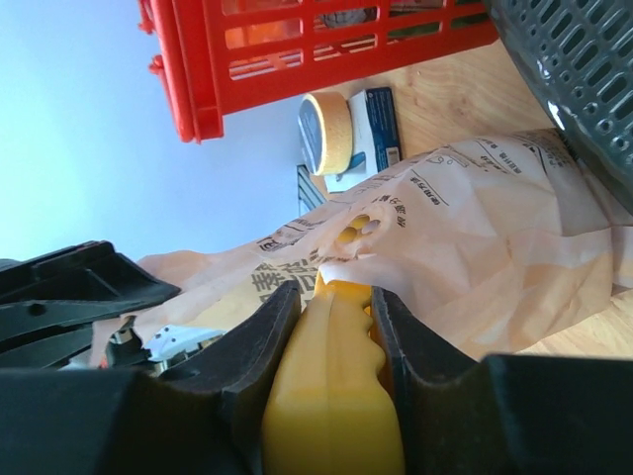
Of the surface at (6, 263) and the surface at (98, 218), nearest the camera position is the surface at (6, 263).
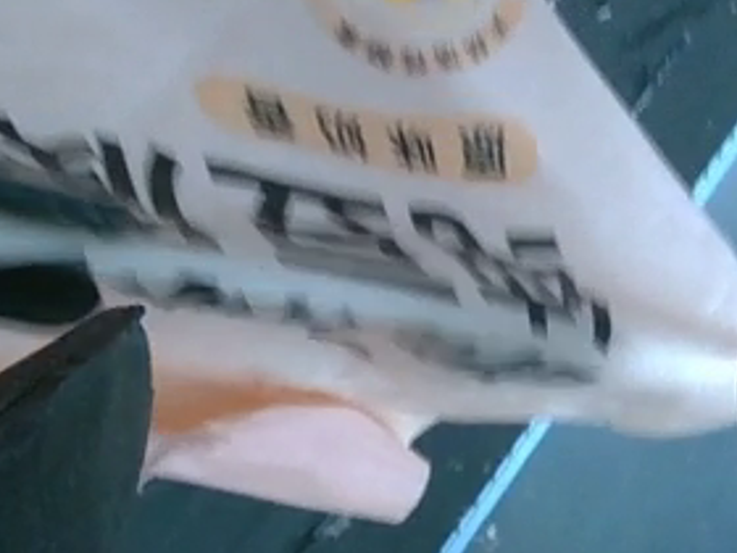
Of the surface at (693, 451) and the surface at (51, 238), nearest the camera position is the surface at (51, 238).
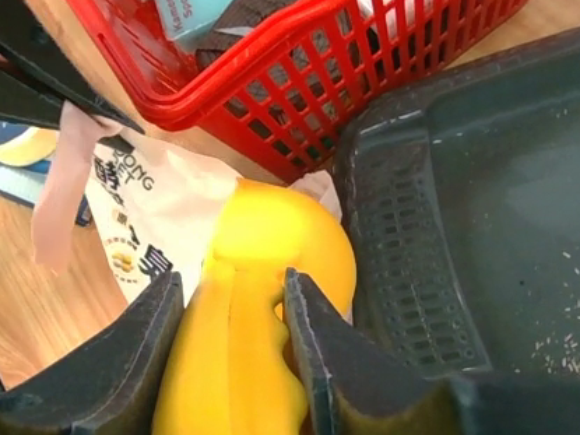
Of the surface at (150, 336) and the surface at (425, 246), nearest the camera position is the surface at (150, 336).
